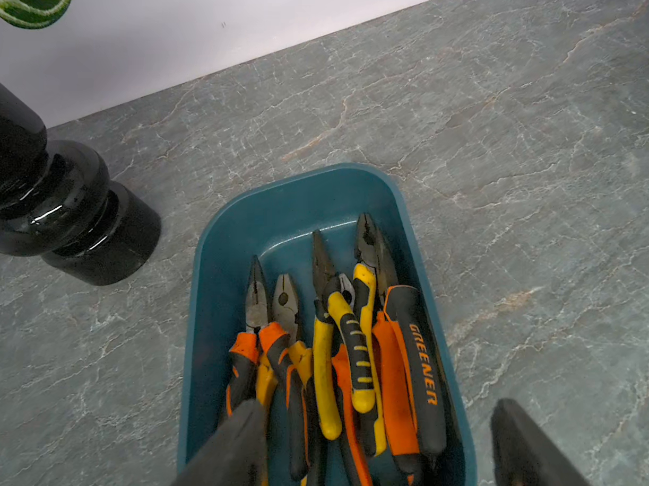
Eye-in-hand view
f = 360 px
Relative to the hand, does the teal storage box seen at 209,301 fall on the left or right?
That's left.

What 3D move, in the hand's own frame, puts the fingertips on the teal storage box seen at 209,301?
Move the gripper 12.0 cm to the left, 8.5 cm down and 15.0 cm forward.

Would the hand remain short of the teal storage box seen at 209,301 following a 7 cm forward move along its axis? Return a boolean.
true

